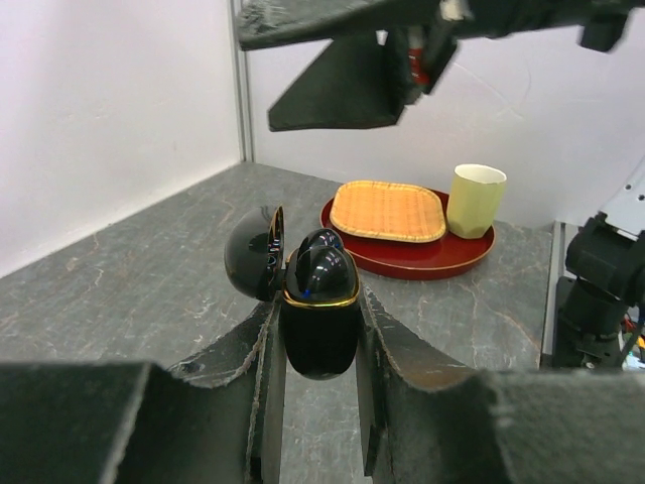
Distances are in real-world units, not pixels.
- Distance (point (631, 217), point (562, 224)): 362 mm.
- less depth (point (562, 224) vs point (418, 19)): Point (418, 19).
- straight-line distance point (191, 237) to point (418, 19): 591 mm.
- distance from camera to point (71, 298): 532 mm.
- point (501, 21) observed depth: 199 mm.
